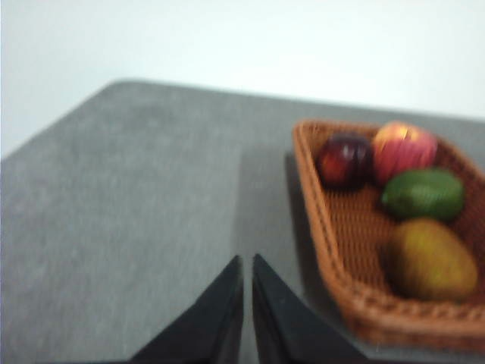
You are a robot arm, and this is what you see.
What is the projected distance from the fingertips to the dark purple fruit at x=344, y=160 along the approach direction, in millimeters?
243

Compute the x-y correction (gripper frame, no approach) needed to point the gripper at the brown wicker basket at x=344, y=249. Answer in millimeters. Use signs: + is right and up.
85, -93

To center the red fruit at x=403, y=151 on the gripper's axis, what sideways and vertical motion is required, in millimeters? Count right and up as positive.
163, -26

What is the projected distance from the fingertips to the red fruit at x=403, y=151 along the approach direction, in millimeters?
248

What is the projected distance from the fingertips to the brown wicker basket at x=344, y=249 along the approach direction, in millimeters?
162

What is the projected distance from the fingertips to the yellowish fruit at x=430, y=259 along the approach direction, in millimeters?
105

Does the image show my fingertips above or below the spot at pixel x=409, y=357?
above

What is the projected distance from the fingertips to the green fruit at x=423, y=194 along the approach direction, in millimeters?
196

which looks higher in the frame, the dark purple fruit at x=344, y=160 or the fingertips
the dark purple fruit at x=344, y=160

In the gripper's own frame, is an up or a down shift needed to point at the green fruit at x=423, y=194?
down

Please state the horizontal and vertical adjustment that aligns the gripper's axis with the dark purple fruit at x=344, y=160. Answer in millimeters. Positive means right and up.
100, -34

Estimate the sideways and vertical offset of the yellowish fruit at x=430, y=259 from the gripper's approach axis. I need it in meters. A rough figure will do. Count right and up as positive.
0.13, -0.07

